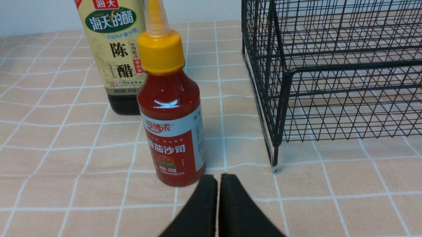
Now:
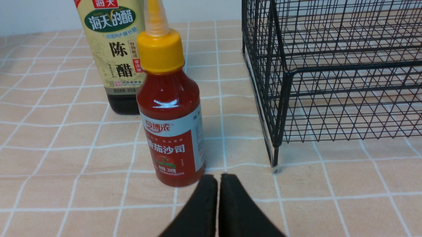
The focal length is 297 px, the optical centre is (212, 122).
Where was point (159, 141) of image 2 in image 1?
[159, 141]
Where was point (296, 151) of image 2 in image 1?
[296, 151]
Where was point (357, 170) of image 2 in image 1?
[356, 169]
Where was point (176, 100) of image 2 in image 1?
[176, 100]
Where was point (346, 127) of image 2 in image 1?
[346, 126]
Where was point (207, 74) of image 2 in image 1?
[207, 75]
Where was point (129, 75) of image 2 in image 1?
[129, 75]
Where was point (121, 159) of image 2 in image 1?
[121, 159]
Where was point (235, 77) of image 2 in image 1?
[235, 78]
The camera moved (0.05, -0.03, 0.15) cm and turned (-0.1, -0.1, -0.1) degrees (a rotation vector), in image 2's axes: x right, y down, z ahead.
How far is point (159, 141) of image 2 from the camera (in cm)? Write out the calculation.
Match in image 1: (159, 141)
Lens distortion: small
Without the rotation = (159, 141) rotated by (0.1, 0.1, 0.1) degrees = (160, 140)
Parallax in x = 160 - 159 = 1 px, too small to triangulate
Depth by eye ~ 24.3 cm
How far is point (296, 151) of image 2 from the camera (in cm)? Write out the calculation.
Match in image 1: (296, 151)
Lens distortion: small
Without the rotation = (296, 151) rotated by (0.1, 0.1, 0.1) degrees = (296, 151)
Parallax in x = 296 - 296 = 0 px, too small to triangulate
Depth by eye ~ 31.1 cm
